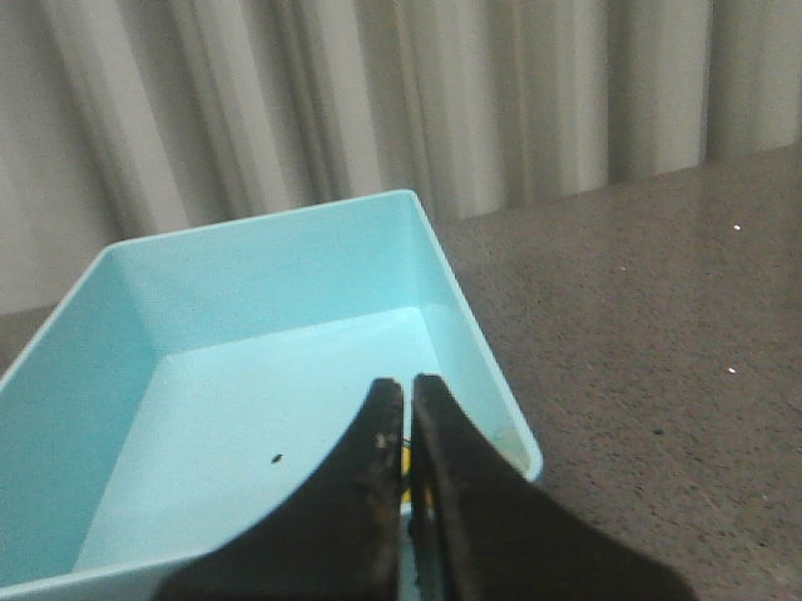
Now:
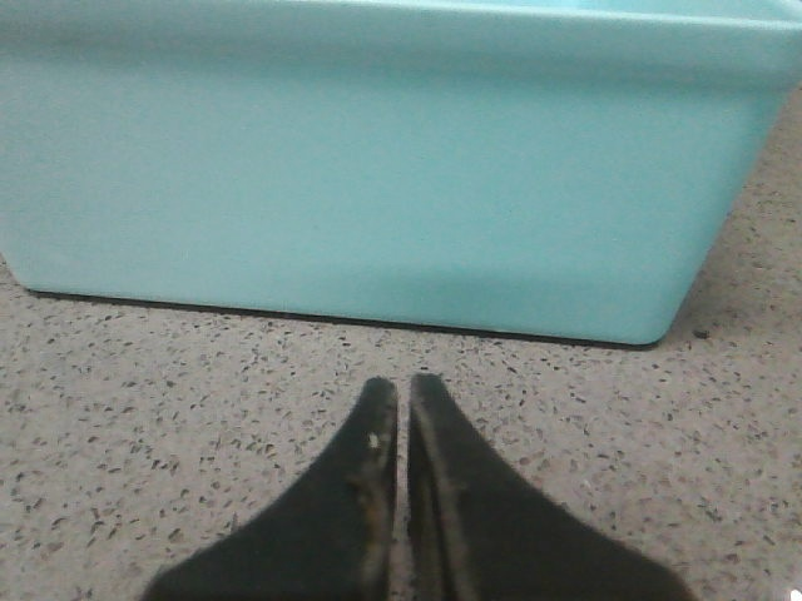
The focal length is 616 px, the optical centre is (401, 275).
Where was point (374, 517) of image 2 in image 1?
on the gripper
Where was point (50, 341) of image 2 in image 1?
out of view
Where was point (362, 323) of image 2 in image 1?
out of view
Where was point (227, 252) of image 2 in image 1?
out of view
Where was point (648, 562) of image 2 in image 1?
on the gripper
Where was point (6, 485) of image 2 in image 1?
out of view
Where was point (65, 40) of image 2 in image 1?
out of view
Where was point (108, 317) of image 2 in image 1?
out of view
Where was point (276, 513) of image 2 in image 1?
on the gripper
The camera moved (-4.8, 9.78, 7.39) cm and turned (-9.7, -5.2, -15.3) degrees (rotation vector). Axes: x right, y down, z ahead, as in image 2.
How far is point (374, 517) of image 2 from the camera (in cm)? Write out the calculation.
Same point in image 1: it moves with the camera, so can't triangulate
Estimated depth ≈ 6.6 cm
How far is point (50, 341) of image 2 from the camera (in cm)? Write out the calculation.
Same point in image 1: out of view, so can't triangulate
Estimated depth ≈ 19.6 cm
